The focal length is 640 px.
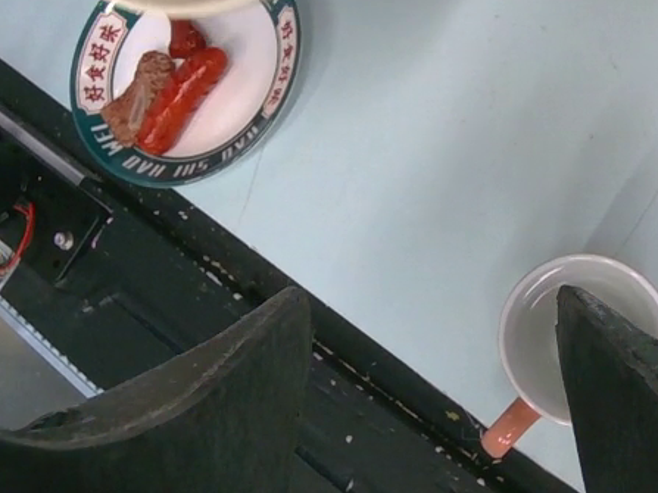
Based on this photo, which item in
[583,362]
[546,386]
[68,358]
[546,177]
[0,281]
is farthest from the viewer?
[0,281]

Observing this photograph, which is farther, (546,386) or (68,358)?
(68,358)

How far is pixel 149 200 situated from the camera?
0.534 m

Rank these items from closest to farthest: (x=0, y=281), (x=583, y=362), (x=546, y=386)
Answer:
1. (x=583, y=362)
2. (x=546, y=386)
3. (x=0, y=281)

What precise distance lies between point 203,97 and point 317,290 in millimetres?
175

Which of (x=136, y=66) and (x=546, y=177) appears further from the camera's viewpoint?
(x=136, y=66)

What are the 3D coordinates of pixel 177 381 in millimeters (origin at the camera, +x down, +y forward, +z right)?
(19, 94, -21)

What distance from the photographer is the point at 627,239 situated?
37.3 centimetres

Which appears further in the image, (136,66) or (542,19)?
(136,66)

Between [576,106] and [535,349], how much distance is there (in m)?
0.180

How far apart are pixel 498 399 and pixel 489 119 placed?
18.6cm

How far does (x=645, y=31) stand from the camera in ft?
1.270

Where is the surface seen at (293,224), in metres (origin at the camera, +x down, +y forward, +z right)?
(-0.016, 0.465, -0.023)

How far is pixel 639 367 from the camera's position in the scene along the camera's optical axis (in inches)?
3.48

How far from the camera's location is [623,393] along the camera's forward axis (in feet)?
0.294

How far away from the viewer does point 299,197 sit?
46.6 centimetres

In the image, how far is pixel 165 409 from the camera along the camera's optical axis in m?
0.083

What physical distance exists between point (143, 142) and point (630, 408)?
1.502 feet

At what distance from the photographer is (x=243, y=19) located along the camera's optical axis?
50.3 centimetres

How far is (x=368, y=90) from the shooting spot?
1.506ft

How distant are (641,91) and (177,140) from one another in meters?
0.339

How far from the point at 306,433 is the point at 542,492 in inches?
6.20

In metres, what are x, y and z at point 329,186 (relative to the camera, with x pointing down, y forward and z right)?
(-0.043, 0.459, 0.002)
